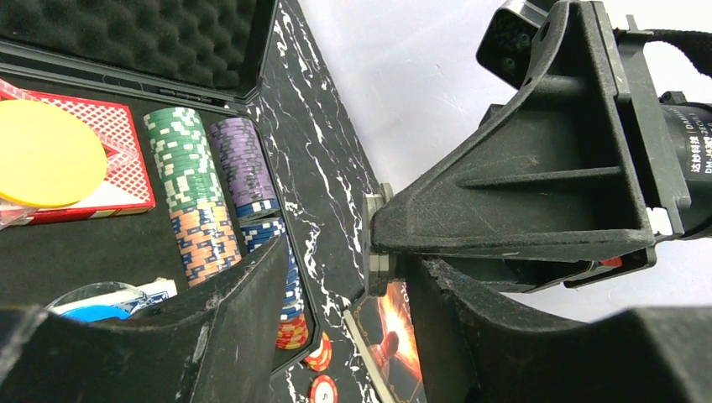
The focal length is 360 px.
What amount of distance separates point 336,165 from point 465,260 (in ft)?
1.199

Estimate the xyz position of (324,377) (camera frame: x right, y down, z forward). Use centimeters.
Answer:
(-2.5, 17.0, 35.6)

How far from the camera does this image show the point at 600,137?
0.400 feet

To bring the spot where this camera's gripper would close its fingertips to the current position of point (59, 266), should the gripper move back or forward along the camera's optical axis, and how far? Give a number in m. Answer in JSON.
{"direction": "forward", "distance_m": 0.018}

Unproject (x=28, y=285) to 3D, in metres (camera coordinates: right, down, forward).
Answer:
(-0.140, 0.035, 0.156)

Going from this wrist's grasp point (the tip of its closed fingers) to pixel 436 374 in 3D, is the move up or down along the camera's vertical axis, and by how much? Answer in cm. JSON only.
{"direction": "down", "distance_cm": 2.9}

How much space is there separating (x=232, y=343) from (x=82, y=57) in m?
0.223

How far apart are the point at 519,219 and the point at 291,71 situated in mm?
441

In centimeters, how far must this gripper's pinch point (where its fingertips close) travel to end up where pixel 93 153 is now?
13.2

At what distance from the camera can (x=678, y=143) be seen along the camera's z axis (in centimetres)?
13.2

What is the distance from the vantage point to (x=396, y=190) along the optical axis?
0.648m

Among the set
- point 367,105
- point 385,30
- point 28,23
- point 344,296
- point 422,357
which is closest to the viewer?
point 422,357

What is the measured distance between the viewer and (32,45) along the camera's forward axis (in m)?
0.196

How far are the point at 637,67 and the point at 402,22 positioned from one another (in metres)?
0.503

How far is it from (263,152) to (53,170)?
174 mm

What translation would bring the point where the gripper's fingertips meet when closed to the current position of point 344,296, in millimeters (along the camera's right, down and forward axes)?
(-3, 91, 282)

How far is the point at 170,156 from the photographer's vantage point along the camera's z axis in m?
0.226

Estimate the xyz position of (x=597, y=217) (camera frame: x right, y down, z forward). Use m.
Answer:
(0.083, 0.004, 0.120)

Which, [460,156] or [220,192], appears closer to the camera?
[460,156]

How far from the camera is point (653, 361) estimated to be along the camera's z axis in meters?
0.033

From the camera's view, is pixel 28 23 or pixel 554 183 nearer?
pixel 554 183

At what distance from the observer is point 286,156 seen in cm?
42.7

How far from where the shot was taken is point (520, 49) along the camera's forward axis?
201mm

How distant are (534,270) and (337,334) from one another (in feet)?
0.905

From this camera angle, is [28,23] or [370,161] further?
[370,161]

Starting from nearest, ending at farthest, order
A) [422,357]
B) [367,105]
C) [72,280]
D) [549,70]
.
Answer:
[422,357] < [549,70] < [72,280] < [367,105]

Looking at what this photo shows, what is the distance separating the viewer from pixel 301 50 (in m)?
0.536
